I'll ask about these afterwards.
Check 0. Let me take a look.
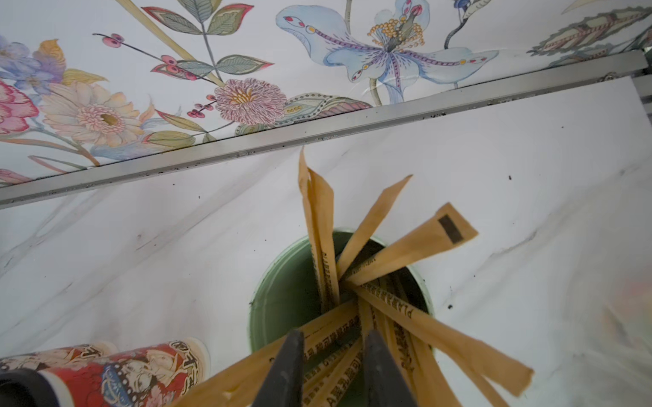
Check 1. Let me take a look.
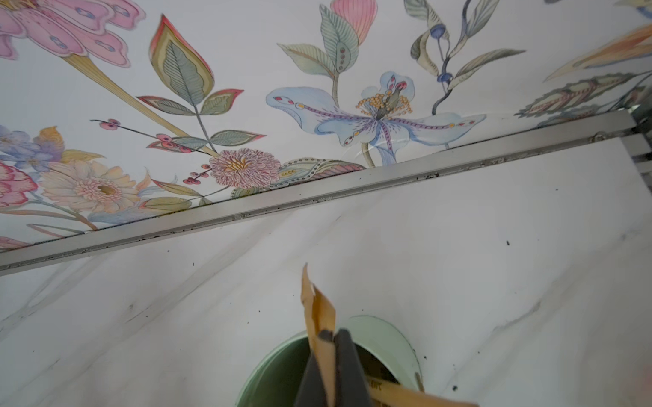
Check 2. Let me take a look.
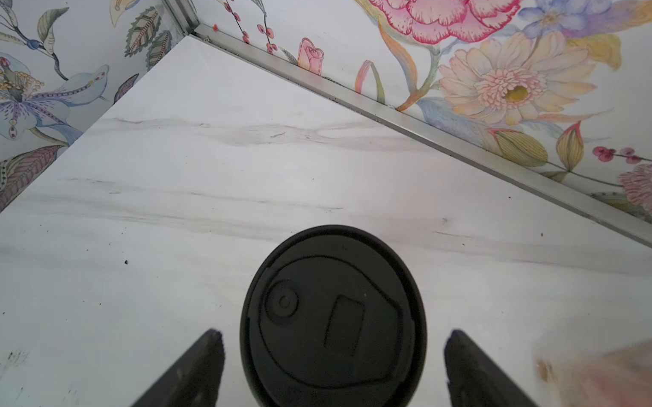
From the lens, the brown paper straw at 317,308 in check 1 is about 11 cm away.
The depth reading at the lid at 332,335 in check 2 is 13 cm.
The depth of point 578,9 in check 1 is 20 cm.
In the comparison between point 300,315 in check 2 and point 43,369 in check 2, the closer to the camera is point 300,315 in check 2.
